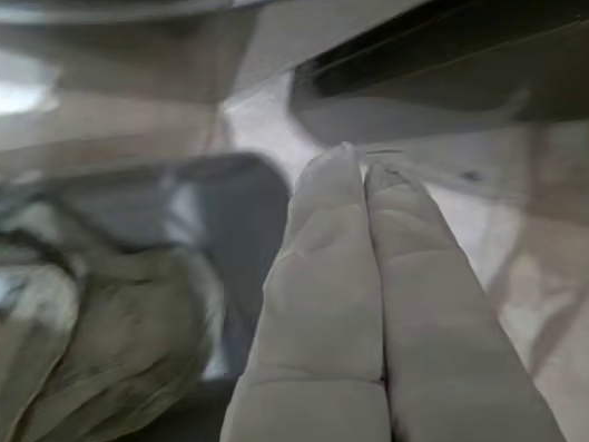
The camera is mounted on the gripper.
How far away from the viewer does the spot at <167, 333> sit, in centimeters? approx. 68.7 cm
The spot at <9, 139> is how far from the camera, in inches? approx. 27.0 in
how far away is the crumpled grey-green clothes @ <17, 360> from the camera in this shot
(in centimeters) approx. 64.0 cm
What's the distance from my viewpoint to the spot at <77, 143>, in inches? approx. 27.7 in
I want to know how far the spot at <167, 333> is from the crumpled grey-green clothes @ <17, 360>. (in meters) approx. 0.134 m
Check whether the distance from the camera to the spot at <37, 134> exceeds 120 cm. no
